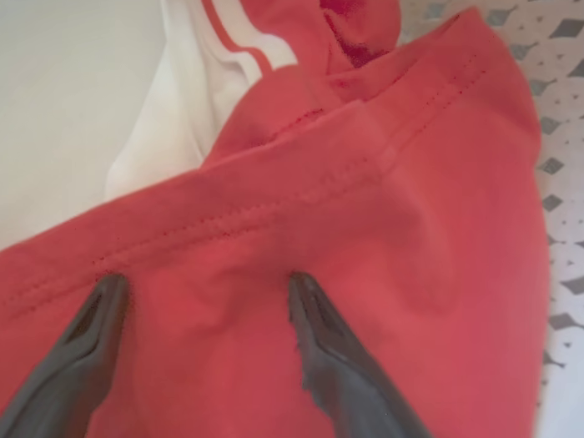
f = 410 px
1. Estimate the distance between the camera and pixel (88,40). (Unit: centimeters) No need to be exact. Number only.
12
2. How far does the camera sit from pixel (134,42) (centimeters)? No need to be exact. Number only.
13
3. Depth estimate for pixel (114,133), please. (Unit: centimeters) No need to be exact. Number only.
12
